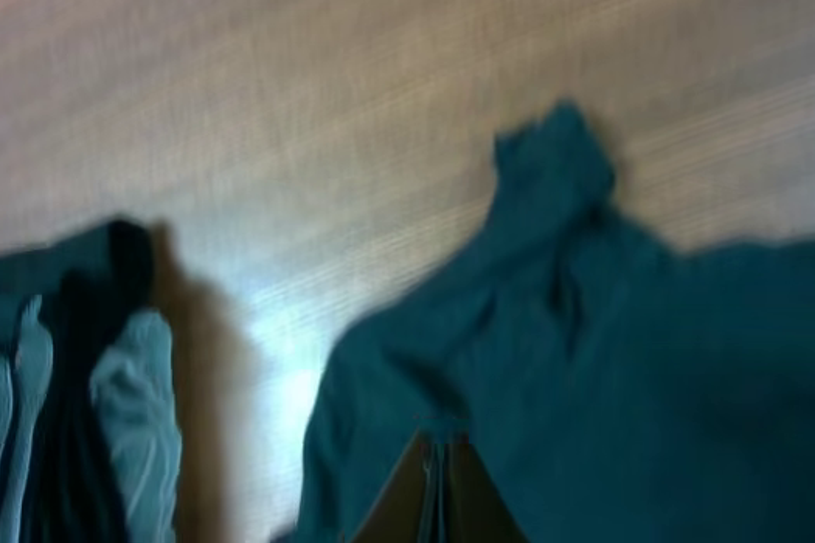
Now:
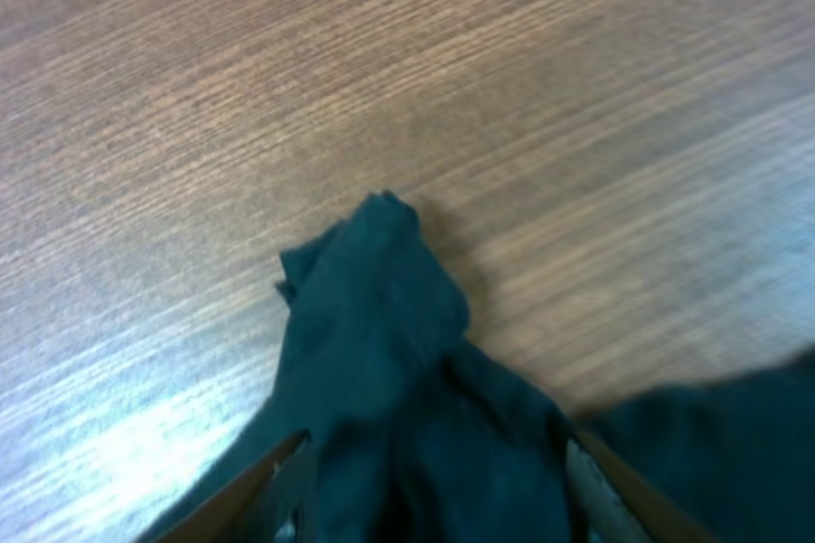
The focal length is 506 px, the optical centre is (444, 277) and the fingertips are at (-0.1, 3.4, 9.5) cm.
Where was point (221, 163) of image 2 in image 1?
[450, 76]
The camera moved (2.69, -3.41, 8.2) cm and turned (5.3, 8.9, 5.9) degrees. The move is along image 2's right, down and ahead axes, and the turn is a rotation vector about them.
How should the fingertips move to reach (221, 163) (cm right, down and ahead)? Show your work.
In image 1: (450, 76)
Lens distortion: small
Without the rotation = (450, 76) rotated by (-5.3, -8.9, -5.9) degrees = (354, 131)
Shift in x = 354 - 221 = 133 px
Pixels from centre = 354 - 444 = -90 px
Depth = (focal length × move right - pixels from centre × move ahead) / shift = (506 × 2.69 - (-90) × 8.2) / 133 = (1361.14 - (-738)) / 133 = 2099.14 / 133 = 15.8 cm
Right of the camera = (x - centre x) × depth / focal length = (221 - 444) × 15.8 / 506 = -7.0 cm
Down from the camera = (y - centre y) × depth / focal length = (163 - 277) × 15.8 / 506 = -3.6 cm
Offset = (right, down, depth) - fingertips = (-7.0, -3.6, 15.8) - (-0.1, 3.4, 9.5) = (-6.9, -7.0, 6.3) cm
Between the fingers? no
